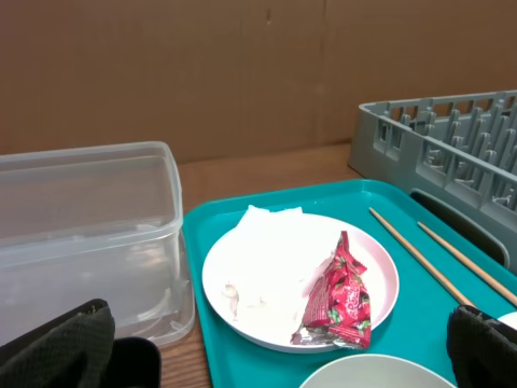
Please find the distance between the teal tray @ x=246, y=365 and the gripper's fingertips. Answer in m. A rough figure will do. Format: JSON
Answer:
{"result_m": 0.20}
